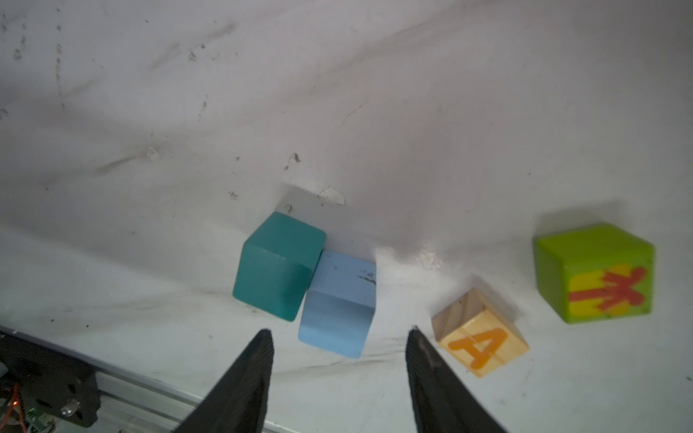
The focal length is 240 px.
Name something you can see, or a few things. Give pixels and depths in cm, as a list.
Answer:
- light-blue cube [339, 303]: 10.1 cm
- teal cube [279, 266]: 9.9 cm
- green red-marked cube [594, 273]: 9.0 cm

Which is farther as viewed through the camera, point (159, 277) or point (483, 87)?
point (159, 277)

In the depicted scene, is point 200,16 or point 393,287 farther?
point 393,287

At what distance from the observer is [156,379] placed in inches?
7.44

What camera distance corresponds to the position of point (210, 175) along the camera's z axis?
12.3cm

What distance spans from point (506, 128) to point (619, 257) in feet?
0.193

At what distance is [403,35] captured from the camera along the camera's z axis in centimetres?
9.1

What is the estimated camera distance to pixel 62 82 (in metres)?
0.119

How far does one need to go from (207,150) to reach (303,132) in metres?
0.050

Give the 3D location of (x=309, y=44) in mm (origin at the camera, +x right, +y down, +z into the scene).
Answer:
(-11, -60, 97)

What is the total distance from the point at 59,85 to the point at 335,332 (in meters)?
0.175

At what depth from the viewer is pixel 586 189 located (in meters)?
0.099

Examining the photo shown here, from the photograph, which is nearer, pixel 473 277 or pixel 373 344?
pixel 473 277

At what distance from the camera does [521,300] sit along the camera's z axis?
0.120m

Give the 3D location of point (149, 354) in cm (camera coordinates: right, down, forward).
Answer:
(-14.0, 10.4, 18.0)

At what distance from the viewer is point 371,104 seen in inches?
3.97

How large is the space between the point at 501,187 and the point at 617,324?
0.089 meters

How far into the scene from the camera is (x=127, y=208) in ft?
0.453
